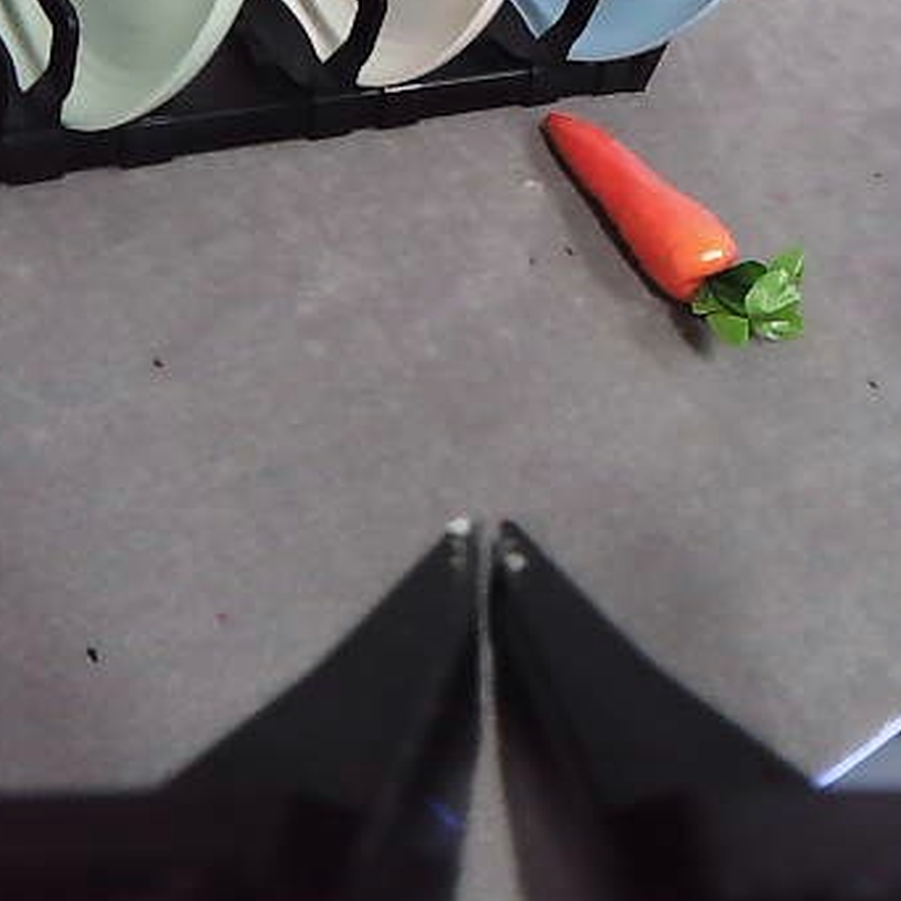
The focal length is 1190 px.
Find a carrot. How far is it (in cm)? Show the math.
Pixel: (673, 238)
Opposite edges: (574, 177), (802, 320)
Span in the image = √((802 - 574)² + (320 - 177)²) = 269 px
Actual span ≈ 14.1 cm
Depth = focal length · actual span / span in the image = 1190 · 14.1 / 269 = 62.4 cm
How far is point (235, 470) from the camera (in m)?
0.45
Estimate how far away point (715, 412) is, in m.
0.55
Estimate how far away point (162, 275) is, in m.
0.50
